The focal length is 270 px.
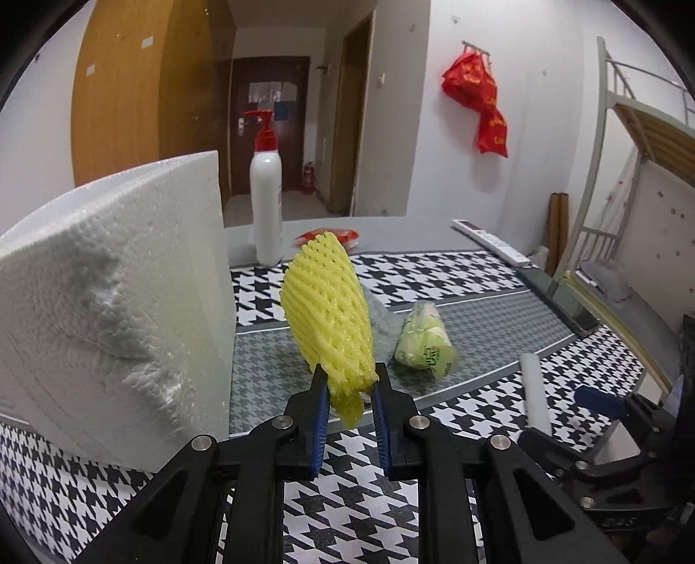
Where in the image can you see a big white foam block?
[108, 313]

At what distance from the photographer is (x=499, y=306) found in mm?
307

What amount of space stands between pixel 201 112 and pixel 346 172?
1.585 meters

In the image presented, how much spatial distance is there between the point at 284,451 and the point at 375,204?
181.1cm

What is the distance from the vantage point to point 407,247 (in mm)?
421

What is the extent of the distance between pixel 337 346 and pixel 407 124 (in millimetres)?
1476

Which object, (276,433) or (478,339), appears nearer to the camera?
(276,433)

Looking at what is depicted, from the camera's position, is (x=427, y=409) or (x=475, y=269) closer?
(x=427, y=409)

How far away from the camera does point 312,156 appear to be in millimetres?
3351

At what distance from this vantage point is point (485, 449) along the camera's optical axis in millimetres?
66

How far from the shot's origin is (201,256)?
13.9 centimetres

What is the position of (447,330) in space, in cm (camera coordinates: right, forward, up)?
(10.1, 26.3, -3.0)

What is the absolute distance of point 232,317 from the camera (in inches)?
8.77

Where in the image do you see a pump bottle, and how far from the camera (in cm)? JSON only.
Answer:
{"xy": [266, 203], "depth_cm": 28.7}

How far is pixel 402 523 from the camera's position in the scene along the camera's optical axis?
117mm

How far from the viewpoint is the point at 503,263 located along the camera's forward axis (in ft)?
1.364

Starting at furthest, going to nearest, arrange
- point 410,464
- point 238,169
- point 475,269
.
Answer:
point 238,169, point 475,269, point 410,464

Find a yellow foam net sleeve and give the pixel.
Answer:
[328,313]

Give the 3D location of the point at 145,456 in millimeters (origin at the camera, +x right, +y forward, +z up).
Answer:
(-114, 97, -86)

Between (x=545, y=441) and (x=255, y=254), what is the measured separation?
0.388 metres
